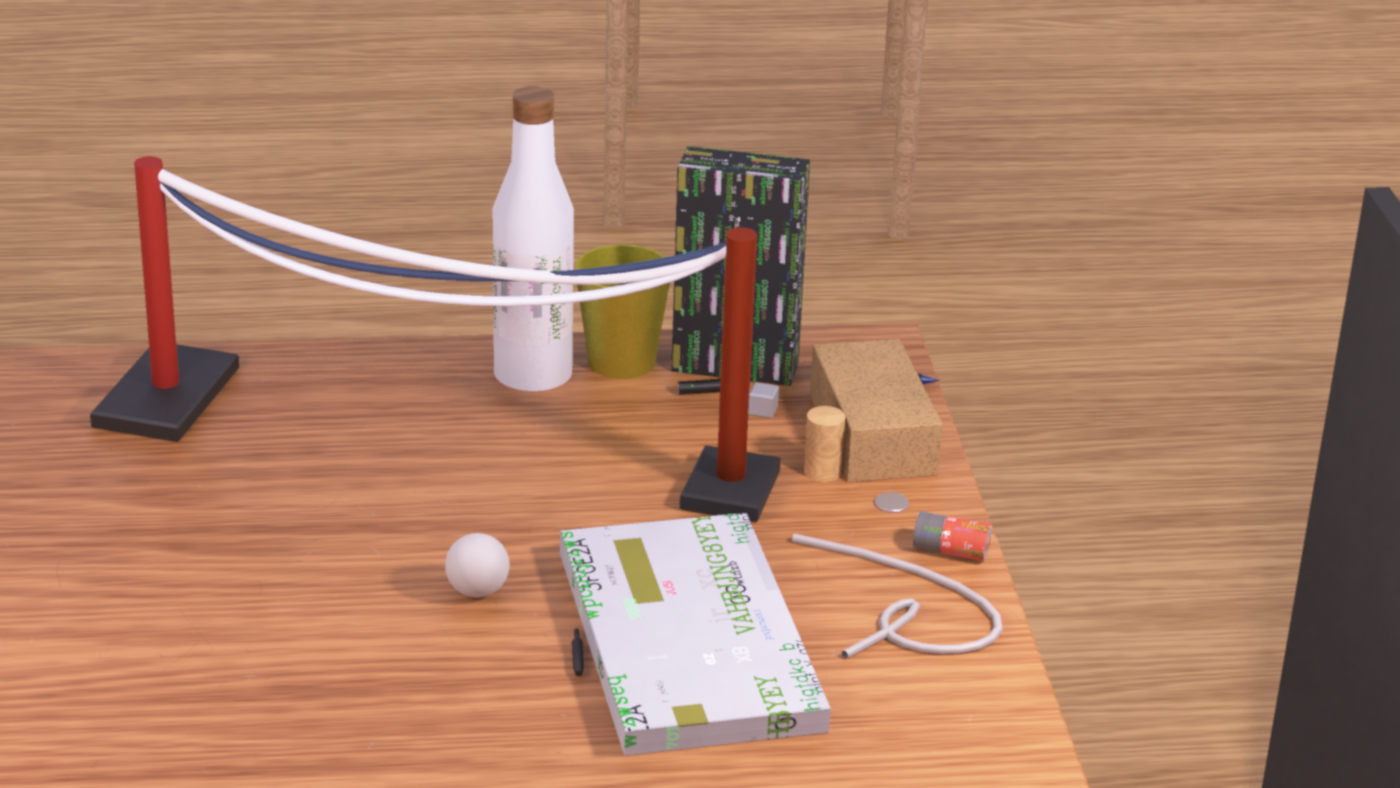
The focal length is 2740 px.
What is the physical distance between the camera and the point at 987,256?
11.813ft

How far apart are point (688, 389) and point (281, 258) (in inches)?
12.80

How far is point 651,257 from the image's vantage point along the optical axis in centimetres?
209.8

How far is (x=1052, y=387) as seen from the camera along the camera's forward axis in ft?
10.862

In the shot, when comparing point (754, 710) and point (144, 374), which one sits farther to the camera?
point (144, 374)

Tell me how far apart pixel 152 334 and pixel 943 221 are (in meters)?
1.837

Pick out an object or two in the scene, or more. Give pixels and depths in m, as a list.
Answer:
- battery (952, 536): 1.883 m
- ball (477, 565): 1.810 m

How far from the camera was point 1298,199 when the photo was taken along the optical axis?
12.389 ft

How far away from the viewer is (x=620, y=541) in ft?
6.116

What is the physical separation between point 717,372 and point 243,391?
359 mm

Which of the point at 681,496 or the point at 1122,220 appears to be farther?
the point at 1122,220

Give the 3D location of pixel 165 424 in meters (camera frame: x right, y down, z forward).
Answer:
(-0.388, 0.022, 1.988)

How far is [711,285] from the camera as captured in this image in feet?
6.757

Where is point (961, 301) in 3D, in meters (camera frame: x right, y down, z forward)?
(0.333, -0.118, 3.491)

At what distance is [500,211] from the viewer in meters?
2.012

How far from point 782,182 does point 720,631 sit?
387 millimetres

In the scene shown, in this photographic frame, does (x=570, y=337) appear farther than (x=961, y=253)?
No

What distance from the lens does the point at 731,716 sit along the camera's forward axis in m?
1.700
